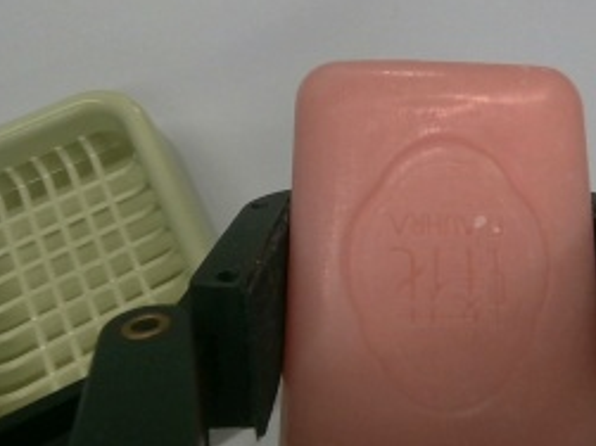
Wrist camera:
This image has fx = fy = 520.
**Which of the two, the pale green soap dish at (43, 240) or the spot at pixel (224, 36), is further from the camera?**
The spot at pixel (224, 36).

